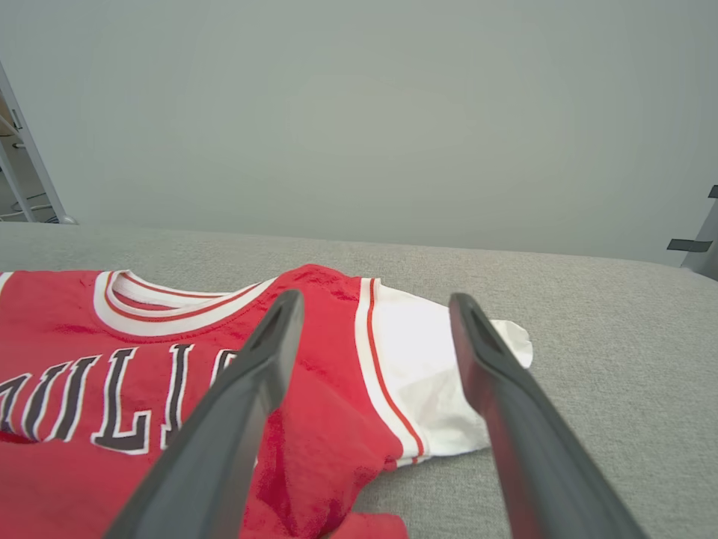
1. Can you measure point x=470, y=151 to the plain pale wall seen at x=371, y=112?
approximately 15.9cm
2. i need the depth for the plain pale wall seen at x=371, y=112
approximately 54.1cm
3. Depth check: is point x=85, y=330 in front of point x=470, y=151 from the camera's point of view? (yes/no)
yes
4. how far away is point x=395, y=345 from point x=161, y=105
approximately 58.2cm
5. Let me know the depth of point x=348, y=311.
approximately 26.6cm
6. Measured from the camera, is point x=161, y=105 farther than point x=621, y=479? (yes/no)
yes
